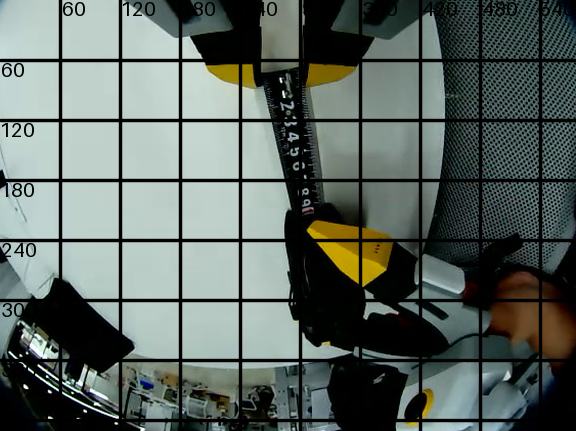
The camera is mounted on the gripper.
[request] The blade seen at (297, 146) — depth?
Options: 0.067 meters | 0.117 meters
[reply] 0.117 meters
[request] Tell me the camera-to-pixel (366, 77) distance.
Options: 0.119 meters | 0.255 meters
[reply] 0.119 meters
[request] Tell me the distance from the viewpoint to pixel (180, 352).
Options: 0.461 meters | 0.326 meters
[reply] 0.326 meters
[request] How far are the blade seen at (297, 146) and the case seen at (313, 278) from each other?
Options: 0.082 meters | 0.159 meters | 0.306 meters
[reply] 0.082 meters
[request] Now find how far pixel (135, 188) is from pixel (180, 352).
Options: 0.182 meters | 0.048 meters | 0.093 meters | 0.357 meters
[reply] 0.357 meters
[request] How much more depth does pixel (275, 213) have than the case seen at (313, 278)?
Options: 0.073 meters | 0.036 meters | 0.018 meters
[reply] 0.036 meters
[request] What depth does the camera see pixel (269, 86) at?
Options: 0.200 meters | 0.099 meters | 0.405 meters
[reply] 0.099 meters
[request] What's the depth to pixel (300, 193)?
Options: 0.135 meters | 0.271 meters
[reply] 0.135 meters
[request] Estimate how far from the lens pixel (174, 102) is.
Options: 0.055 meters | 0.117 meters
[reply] 0.117 meters
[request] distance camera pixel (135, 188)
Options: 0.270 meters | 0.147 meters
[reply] 0.147 meters
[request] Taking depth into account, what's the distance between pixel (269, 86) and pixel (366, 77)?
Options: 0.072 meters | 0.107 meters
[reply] 0.072 meters
